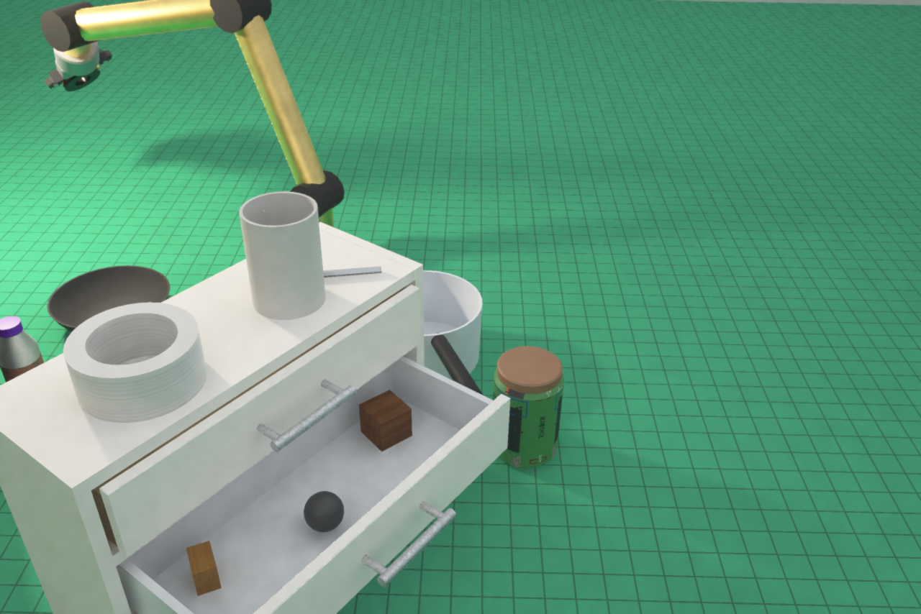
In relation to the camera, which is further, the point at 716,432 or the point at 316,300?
the point at 716,432

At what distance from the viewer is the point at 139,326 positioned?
2.498 feet

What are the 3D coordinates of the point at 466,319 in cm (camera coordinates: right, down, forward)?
(0.9, 1.9, 128.4)

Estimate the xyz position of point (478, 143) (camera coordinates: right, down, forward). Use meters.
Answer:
(0.042, -0.375, 1.925)

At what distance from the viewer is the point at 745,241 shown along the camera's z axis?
156.2cm

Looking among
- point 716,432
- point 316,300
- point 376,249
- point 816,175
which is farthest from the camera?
point 816,175

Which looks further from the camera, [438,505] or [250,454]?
[438,505]

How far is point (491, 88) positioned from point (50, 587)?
171.1 centimetres

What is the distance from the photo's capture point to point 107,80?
2.239 metres

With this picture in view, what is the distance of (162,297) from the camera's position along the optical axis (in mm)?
1328

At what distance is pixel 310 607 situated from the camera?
0.721 meters

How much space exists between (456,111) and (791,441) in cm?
126.6

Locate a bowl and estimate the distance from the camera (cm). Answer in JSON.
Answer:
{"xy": [105, 292], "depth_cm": 135.7}

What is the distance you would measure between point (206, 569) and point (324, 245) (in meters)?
0.372

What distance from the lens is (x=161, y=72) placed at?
7.537ft

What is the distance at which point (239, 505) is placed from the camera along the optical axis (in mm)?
852

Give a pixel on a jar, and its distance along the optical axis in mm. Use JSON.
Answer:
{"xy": [530, 403], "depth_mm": 999}

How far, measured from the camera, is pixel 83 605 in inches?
30.80

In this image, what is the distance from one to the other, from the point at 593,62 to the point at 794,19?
0.893 meters
